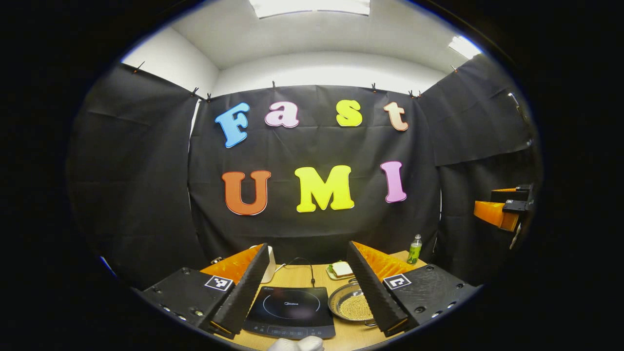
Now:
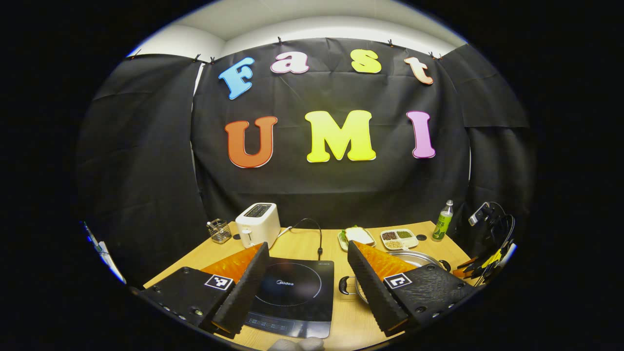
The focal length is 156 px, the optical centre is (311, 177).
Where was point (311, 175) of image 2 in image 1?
[300, 221]
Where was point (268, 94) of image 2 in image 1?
[262, 147]
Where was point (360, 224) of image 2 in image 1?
[343, 259]
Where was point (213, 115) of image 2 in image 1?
[210, 160]
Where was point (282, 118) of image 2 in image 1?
[275, 172]
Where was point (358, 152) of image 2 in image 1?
[339, 202]
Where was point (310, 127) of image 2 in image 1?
[299, 182]
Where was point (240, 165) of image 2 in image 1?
[236, 212]
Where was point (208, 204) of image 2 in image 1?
[205, 243]
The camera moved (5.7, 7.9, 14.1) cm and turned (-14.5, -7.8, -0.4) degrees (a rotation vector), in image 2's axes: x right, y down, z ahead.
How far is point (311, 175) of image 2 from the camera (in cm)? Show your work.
Match in image 1: (300, 221)
Lens distortion: too large to triangulate
Estimated depth ≈ 75.6 cm
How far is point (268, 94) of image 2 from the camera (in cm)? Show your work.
Match in image 1: (262, 147)
Lens distortion: too large to triangulate
Estimated depth ≈ 71.4 cm
